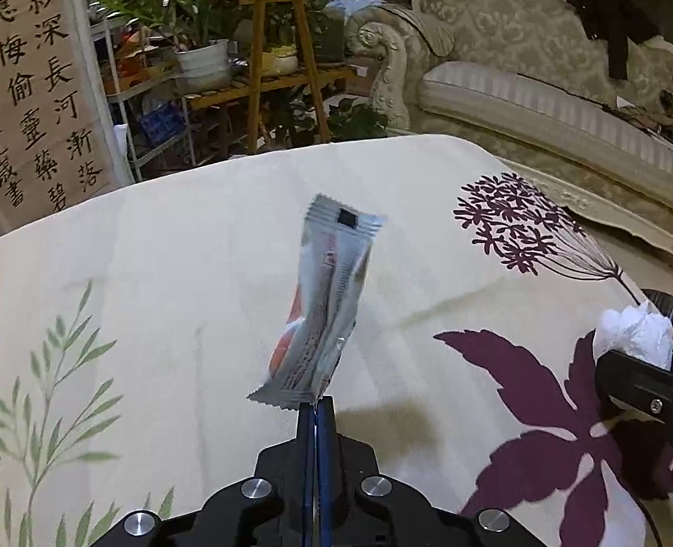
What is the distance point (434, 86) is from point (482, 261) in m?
1.35

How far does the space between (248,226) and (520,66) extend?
6.454 feet

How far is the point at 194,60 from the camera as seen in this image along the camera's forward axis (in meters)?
0.87

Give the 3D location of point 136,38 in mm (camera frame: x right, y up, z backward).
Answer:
(-745, 949, -1097)

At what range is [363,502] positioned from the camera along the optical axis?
0.07 m

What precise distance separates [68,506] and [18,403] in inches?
2.60

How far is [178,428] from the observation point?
0.13 metres

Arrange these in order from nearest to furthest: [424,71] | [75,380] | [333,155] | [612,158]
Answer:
[75,380], [333,155], [612,158], [424,71]

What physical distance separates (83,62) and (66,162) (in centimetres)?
24.5

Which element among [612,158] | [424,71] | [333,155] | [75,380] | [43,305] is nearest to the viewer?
[75,380]

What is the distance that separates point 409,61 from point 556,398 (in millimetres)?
1480

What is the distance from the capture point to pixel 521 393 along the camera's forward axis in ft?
0.46

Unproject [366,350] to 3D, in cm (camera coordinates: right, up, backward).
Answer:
(1.3, -3.3, -15.7)

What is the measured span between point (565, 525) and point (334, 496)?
0.10 m

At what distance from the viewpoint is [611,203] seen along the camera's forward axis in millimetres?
1220

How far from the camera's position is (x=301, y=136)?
1285 millimetres

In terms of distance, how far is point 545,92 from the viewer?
1212 mm

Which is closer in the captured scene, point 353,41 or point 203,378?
point 203,378

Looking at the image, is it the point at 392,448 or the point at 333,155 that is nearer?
the point at 392,448

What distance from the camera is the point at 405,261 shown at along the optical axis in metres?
0.20

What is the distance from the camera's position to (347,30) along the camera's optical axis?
131.4 cm

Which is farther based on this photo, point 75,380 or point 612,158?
point 612,158

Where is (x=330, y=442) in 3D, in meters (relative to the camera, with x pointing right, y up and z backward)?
(-0.001, -0.044, -0.092)
